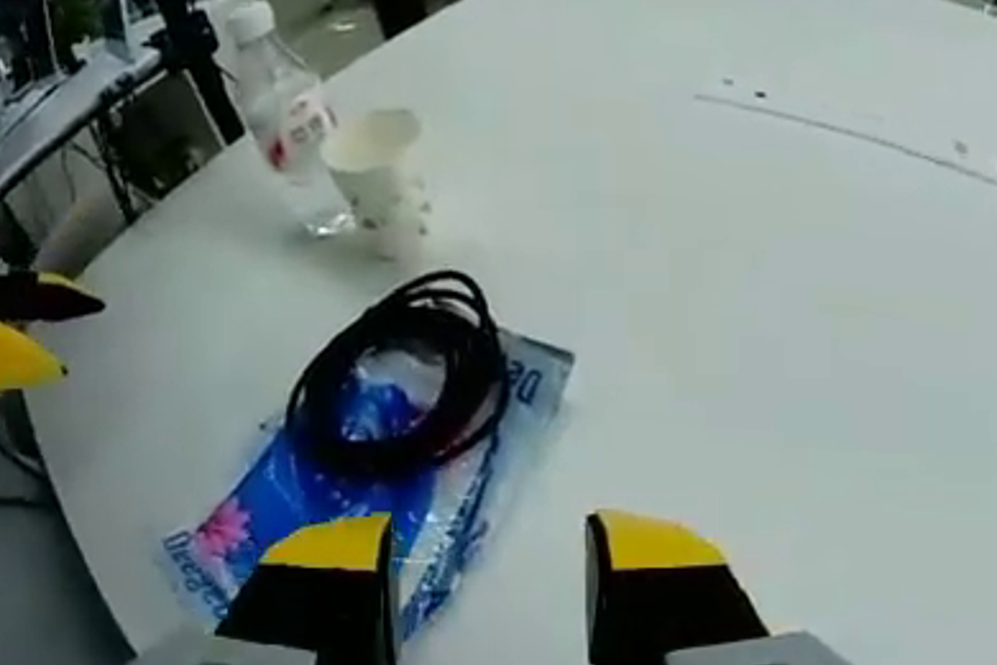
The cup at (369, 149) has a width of 48 mm.
